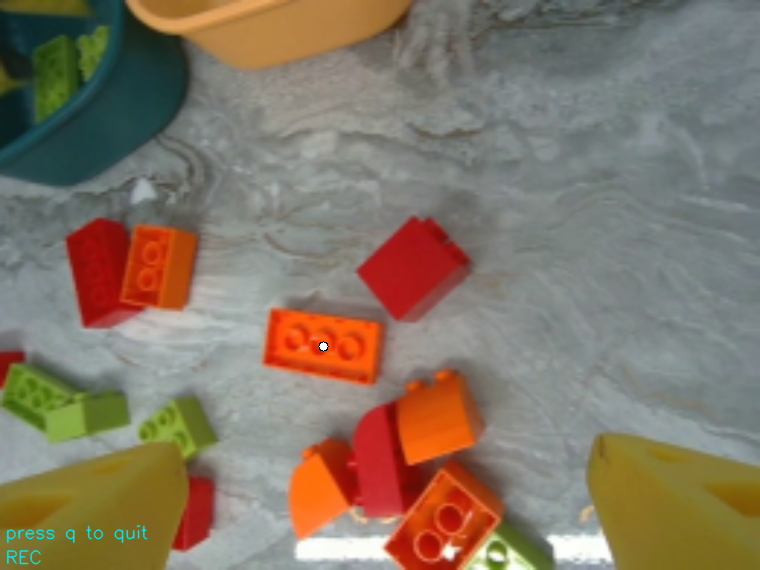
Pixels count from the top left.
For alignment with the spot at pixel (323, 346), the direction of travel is left.
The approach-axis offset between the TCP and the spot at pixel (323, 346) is 13.9 cm.
